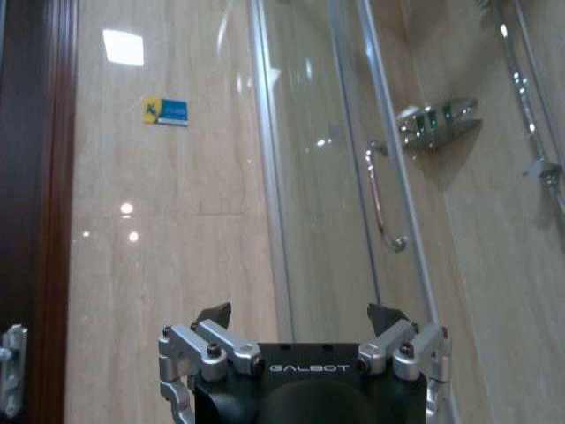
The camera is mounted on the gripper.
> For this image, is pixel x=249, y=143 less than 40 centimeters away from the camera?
no
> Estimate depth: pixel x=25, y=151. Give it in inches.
30.0 inches
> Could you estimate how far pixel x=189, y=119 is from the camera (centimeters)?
86.5 centimeters
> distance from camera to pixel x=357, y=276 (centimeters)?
57.9 centimeters
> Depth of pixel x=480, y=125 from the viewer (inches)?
45.4 inches
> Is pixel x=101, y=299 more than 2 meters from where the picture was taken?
no
